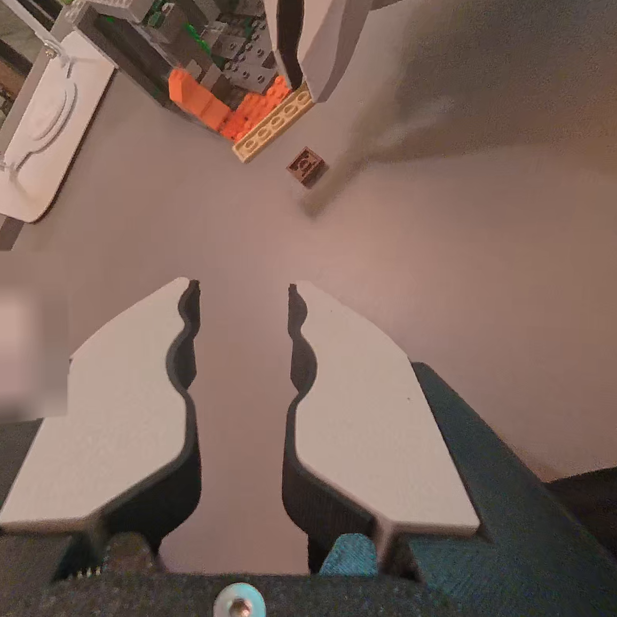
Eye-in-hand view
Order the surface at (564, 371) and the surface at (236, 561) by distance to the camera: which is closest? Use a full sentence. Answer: Looking at the surface at (564, 371) and the surface at (236, 561), the camera sits closer to the surface at (564, 371).
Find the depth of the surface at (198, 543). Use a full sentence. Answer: The distance between the lens and the surface at (198, 543) is 19.6 cm.
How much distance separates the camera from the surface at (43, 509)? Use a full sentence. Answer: In camera coordinates, the surface at (43, 509) has a depth of 5.7 cm.
